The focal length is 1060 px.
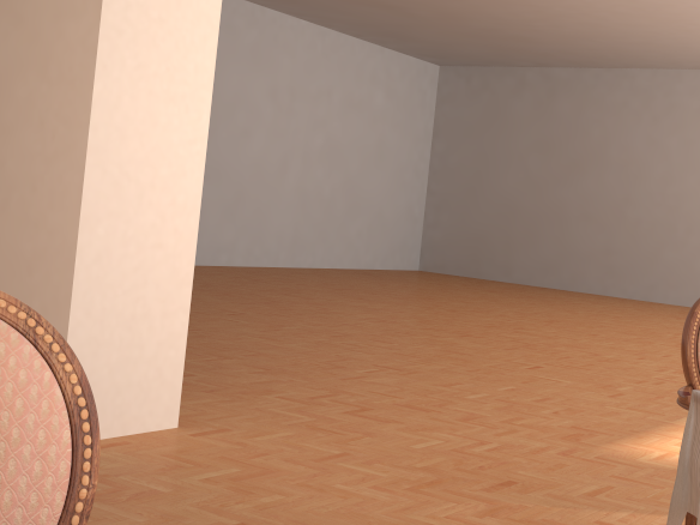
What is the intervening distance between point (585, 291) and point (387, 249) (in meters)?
3.72

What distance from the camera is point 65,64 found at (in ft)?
14.3

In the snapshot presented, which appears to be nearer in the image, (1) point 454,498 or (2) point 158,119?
(1) point 454,498

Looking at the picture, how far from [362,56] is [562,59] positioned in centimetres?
347

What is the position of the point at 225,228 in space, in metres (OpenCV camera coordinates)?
(-1.85, -0.52, 16.17)

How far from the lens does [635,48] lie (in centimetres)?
1616

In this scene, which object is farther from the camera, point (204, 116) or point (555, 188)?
point (555, 188)

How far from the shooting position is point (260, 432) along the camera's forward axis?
491 cm

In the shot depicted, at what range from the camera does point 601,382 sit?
295 inches

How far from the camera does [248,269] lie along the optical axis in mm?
16117

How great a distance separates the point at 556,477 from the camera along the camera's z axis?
452cm

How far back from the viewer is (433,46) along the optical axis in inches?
715

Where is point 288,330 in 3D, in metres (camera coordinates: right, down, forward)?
(-0.50, 0.56, 8.89)

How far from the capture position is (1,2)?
4.60 meters

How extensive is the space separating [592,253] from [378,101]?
4.68 meters

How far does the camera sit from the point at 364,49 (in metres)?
18.5

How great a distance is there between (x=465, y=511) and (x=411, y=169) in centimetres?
1641

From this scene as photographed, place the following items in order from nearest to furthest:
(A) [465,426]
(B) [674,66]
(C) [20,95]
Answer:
(C) [20,95]
(A) [465,426]
(B) [674,66]

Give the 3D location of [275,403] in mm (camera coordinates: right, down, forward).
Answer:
(-386, 732, 5631)

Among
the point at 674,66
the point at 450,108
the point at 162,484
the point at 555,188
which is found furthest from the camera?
the point at 450,108

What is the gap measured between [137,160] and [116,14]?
0.59m

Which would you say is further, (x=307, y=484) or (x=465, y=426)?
(x=465, y=426)

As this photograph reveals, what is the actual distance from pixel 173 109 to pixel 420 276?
46.9ft
